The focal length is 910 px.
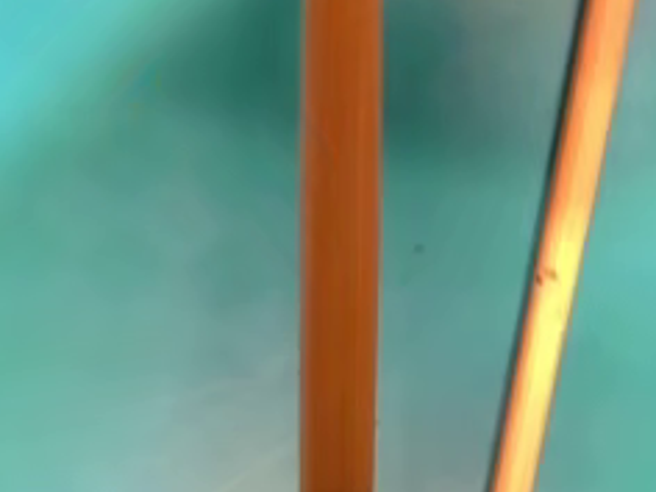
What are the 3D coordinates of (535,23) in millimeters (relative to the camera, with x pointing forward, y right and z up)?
(138, 32, 34)

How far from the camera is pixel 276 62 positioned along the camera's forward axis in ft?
0.471

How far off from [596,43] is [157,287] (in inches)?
3.20

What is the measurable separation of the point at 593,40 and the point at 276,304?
0.216 ft

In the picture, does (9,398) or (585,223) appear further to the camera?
(9,398)

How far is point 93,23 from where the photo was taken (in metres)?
0.145

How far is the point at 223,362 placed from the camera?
0.156 metres

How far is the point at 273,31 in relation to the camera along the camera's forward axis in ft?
0.467

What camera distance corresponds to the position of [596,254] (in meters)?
0.146

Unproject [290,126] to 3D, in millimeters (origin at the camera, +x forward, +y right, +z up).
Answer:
(146, -6, 19)

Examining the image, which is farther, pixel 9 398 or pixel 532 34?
pixel 9 398

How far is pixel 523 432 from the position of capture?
15.1 centimetres

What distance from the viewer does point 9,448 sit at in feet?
0.538

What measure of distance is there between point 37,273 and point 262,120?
0.048 meters

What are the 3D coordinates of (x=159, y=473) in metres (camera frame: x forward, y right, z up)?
(0.162, -0.030, -0.041)

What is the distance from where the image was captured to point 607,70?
0.136 meters

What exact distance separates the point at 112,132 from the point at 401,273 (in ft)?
0.174

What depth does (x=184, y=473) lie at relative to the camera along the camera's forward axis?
0.531 ft

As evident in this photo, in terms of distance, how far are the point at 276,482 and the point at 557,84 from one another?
0.273 feet
